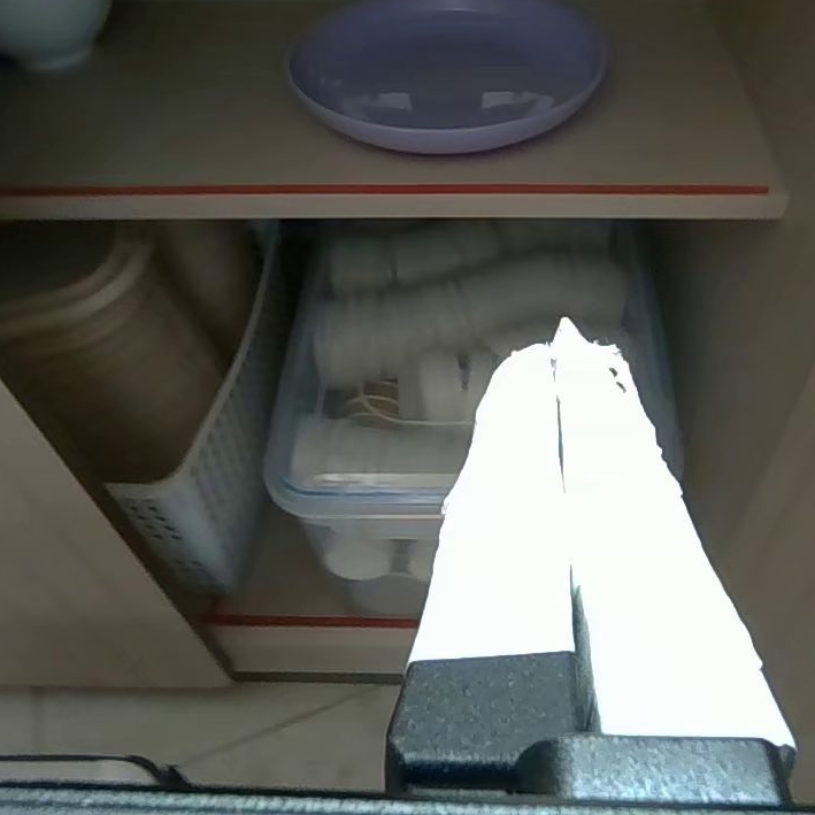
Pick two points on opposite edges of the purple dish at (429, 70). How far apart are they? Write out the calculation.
Physical span ≈ 19.9 cm
Edges: (287, 70), (604, 70)
Span in pixels = 604 - 287 = 317 px
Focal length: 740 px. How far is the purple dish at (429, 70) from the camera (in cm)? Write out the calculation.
Distance from the camera = focal length · physical span / span in pixels = 740 · 19.9 / 317 = 46.5 cm
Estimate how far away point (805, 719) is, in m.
0.40
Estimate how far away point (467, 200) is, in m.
0.41
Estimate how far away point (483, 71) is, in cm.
49.7
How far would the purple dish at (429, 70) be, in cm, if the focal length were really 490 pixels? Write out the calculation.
Distance from the camera = focal length · physical span / span in pixels = 490 · 19.9 / 317 = 30.8 cm
